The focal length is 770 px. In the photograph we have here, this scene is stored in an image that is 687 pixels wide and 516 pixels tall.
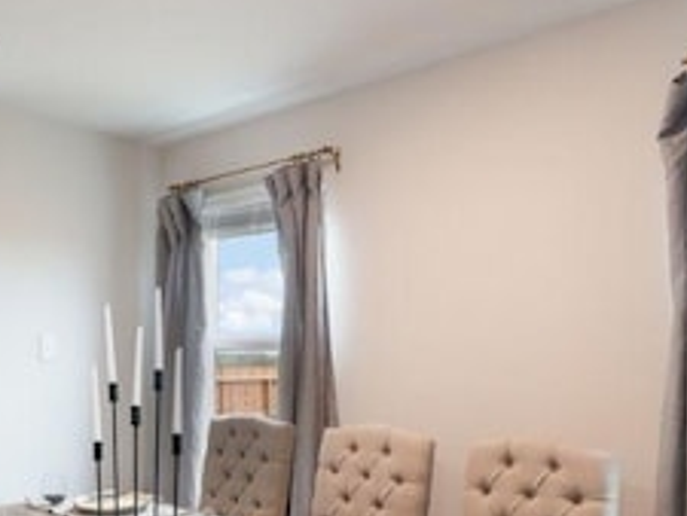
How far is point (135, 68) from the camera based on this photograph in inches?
124

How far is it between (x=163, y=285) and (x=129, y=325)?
0.42m

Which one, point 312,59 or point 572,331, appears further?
point 312,59

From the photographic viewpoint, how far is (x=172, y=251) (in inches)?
150

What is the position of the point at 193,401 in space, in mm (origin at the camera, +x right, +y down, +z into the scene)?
(-734, 706, 3610)

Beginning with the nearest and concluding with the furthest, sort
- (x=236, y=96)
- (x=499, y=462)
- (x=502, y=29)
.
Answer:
(x=499, y=462), (x=502, y=29), (x=236, y=96)

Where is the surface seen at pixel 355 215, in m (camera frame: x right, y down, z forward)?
(0.04, -0.16, 3.22)

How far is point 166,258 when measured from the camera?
151 inches

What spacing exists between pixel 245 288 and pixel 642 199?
6.37 ft

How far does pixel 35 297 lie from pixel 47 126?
0.85 m

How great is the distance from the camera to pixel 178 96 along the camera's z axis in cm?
349

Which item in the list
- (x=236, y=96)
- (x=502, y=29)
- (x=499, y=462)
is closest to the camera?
(x=499, y=462)

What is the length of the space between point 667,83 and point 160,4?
1618mm

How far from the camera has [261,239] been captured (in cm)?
373

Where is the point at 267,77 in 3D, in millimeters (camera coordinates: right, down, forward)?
(-333, -728, 3280)

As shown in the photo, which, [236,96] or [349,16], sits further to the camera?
[236,96]

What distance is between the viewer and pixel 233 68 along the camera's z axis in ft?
10.4

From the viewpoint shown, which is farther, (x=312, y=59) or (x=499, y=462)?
(x=312, y=59)

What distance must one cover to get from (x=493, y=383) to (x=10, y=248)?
91.3 inches

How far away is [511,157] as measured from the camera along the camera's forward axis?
2788 mm

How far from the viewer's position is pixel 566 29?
8.92 ft

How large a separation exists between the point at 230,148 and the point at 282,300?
2.90ft

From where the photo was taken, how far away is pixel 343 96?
3.34 meters
